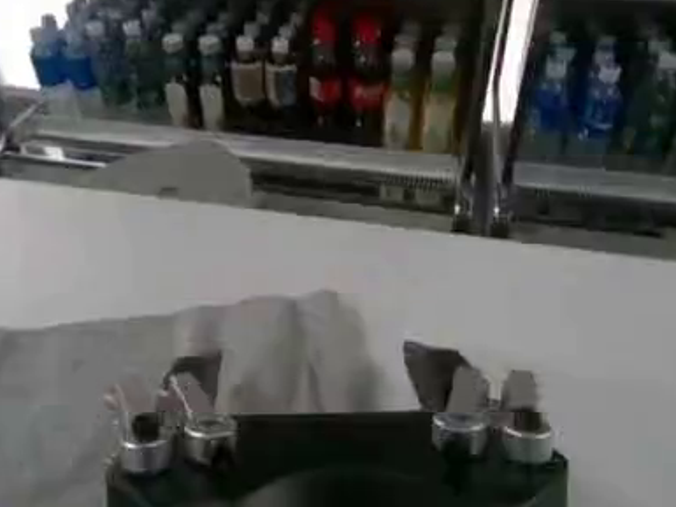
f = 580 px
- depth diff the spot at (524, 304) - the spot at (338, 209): -90.0 centimetres
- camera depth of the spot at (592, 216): 106.6 centimetres
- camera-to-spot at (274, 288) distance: 26.9 centimetres
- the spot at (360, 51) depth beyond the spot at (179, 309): 74.0 centimetres
